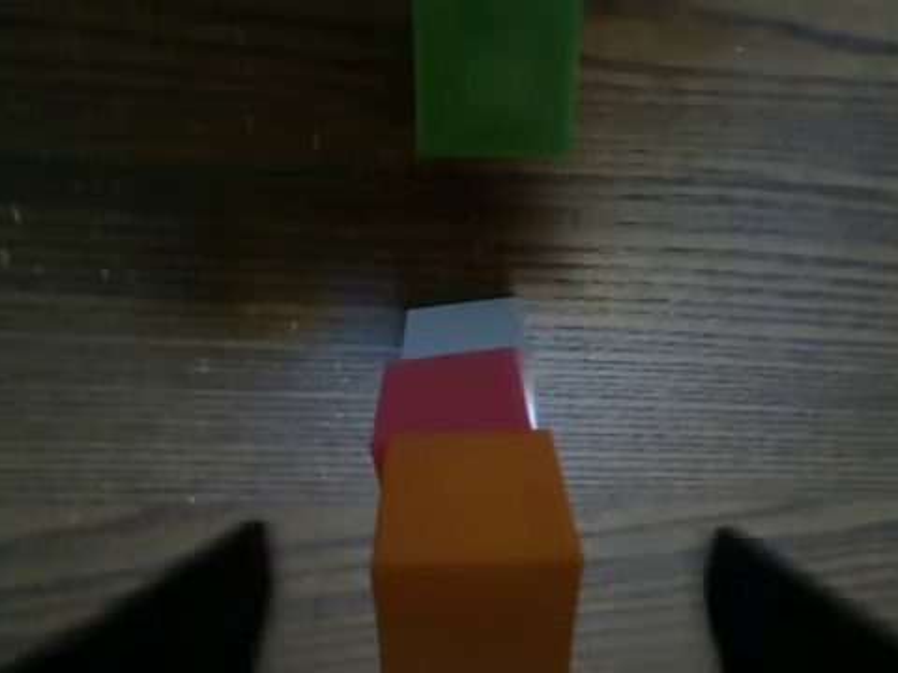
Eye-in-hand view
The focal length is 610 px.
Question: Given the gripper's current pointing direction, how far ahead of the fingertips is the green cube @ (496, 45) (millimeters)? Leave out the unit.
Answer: 32

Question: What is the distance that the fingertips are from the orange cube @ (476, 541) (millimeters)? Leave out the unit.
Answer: 21

